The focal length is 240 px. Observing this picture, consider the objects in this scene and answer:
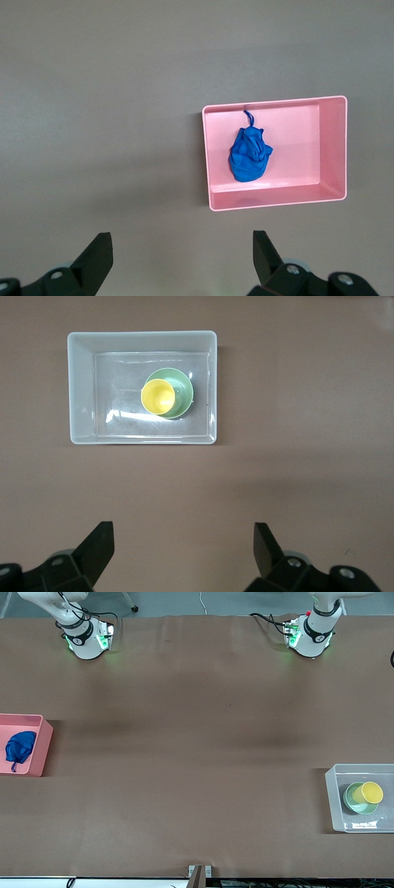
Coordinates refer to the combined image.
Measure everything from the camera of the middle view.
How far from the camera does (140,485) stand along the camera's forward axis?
0.623m

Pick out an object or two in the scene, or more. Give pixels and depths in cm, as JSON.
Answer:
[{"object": "bowl", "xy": [183, 389], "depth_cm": 59.2}, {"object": "cup", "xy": [158, 396], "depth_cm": 54.4}, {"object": "box", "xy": [80, 389], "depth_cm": 55.4}]

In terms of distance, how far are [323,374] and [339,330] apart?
0.116 metres

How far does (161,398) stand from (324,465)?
448mm

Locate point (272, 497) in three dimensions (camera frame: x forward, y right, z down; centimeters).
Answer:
(62.2, 19.2, 13.2)

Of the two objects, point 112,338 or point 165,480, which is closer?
point 112,338

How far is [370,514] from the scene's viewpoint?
2.047ft

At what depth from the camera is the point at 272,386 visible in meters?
0.609

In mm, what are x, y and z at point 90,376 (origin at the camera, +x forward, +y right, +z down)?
(597, -274, -178)

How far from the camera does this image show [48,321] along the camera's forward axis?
0.603m

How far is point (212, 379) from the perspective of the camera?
545 millimetres

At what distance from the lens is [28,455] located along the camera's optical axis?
621mm

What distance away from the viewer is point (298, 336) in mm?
601

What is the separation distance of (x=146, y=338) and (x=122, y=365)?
0.119 m

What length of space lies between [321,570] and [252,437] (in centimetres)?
40.3

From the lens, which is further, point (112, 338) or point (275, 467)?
point (275, 467)

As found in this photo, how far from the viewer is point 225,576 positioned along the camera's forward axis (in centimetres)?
63.5
